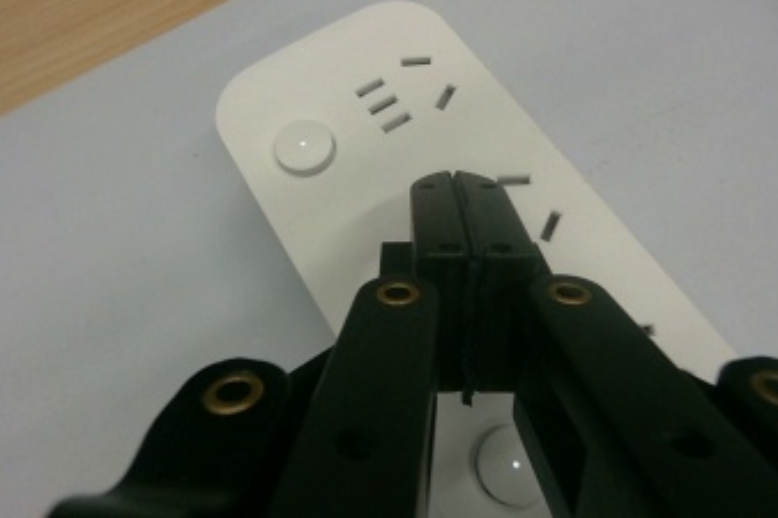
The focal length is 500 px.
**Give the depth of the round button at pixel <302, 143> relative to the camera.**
about 12.5 centimeters

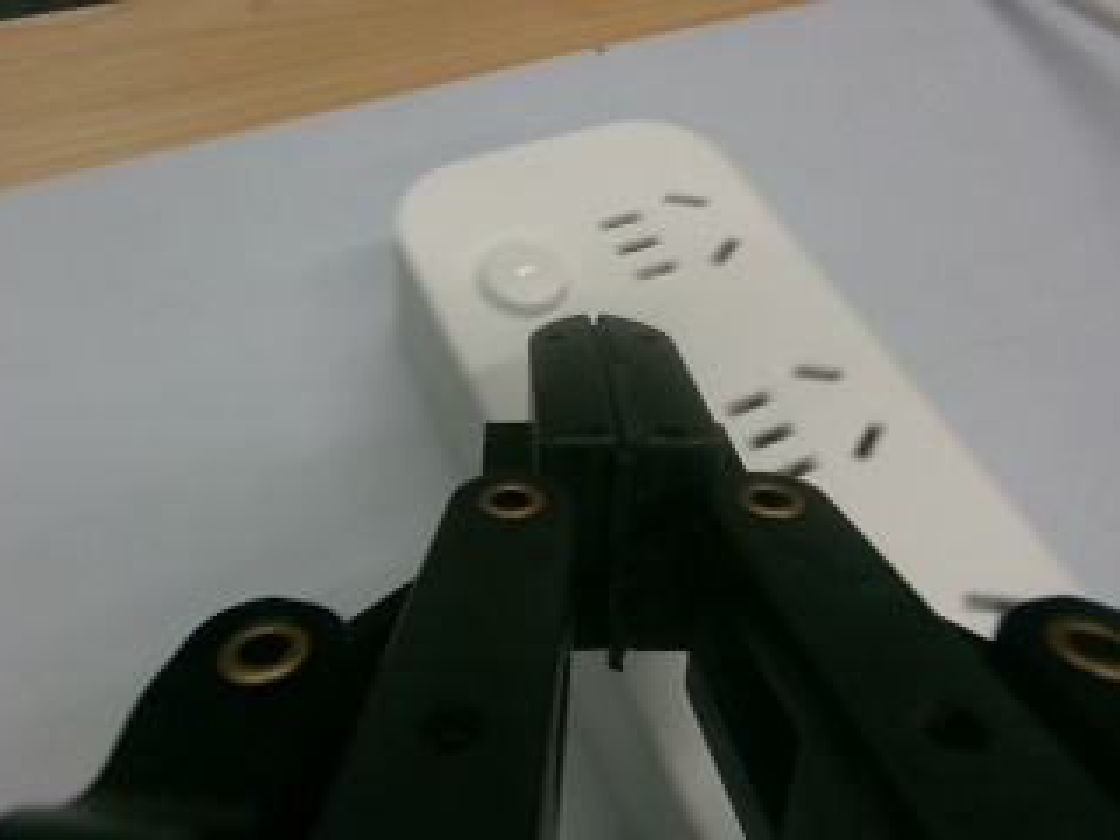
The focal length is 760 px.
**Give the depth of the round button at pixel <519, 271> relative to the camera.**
about 13.2 centimeters

